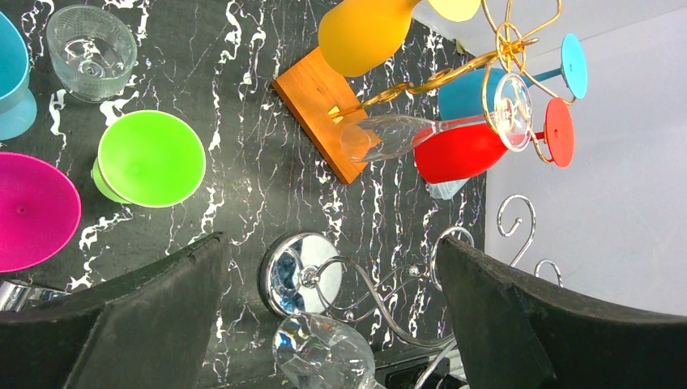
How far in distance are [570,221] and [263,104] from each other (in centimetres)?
71.7

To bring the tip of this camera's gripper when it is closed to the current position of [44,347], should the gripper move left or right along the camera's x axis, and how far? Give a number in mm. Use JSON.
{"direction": "left", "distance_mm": 45}

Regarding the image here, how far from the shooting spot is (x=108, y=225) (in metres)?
0.41

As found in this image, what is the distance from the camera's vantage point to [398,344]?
0.71 meters

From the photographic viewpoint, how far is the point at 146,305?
8.5 centimetres

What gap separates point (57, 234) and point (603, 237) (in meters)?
0.91

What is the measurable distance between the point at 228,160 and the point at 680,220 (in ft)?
2.67

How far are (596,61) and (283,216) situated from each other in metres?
0.78

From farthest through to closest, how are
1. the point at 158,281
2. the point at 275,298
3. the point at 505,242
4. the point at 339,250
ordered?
the point at 505,242 → the point at 339,250 → the point at 275,298 → the point at 158,281

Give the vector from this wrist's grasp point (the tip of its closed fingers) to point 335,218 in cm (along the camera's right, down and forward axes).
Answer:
(0.0, 1.8, 47.0)

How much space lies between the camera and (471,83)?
1.568ft

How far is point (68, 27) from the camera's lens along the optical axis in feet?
1.04

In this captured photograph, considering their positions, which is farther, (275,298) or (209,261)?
(275,298)

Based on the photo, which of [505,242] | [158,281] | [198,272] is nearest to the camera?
[158,281]

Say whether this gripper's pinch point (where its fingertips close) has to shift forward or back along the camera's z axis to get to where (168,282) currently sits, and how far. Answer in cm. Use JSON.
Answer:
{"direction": "back", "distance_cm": 5.3}

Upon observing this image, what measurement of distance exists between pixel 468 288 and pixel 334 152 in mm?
497

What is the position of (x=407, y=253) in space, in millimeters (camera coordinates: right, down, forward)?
(148, 116, 732)

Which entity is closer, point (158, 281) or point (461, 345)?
point (158, 281)

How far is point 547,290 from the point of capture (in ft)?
0.28

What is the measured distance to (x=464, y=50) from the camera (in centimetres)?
88.4

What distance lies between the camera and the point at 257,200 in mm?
530

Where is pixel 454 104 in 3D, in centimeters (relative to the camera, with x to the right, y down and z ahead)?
(16.4, -13.2, 49.1)

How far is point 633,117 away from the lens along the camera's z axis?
717 mm

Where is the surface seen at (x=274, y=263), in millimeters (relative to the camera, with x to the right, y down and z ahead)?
(-94, 98, 524)

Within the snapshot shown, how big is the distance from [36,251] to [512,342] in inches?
13.03

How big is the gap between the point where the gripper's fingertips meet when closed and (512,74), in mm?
249

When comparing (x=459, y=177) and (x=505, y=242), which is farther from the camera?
(x=505, y=242)
